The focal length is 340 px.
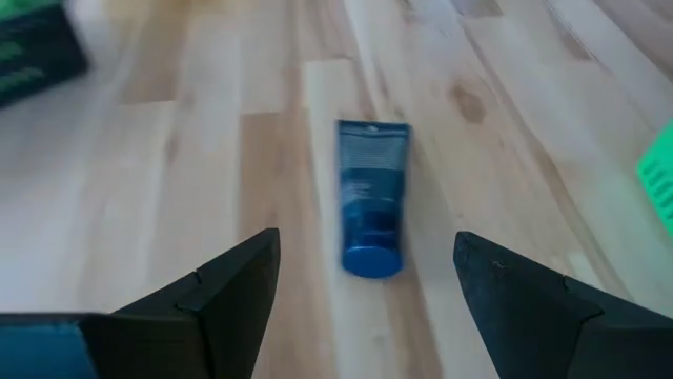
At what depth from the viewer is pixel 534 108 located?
0.229 meters

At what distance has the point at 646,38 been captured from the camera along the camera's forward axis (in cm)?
27.4

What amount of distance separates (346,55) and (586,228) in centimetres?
19.1

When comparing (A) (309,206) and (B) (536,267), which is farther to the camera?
(A) (309,206)

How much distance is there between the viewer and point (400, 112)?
0.736 feet

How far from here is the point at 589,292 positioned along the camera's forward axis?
0.217 ft

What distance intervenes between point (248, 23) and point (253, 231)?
18.9 centimetres

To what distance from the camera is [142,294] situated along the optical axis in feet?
0.517

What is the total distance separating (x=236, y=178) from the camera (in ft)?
0.635

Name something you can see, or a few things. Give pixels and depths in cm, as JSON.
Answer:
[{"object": "blue tube", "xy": [370, 200], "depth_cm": 16.0}]

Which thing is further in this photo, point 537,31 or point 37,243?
point 537,31

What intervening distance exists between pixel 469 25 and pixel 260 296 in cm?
28.4

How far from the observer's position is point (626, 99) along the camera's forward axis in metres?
0.235

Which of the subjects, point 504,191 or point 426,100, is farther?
point 426,100

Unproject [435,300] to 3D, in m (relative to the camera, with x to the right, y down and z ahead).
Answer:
(0.045, 0.050, 0.159)

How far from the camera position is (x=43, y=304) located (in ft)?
0.505

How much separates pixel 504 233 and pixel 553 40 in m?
0.191

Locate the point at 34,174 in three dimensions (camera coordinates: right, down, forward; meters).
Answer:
(-0.174, -0.011, 0.193)
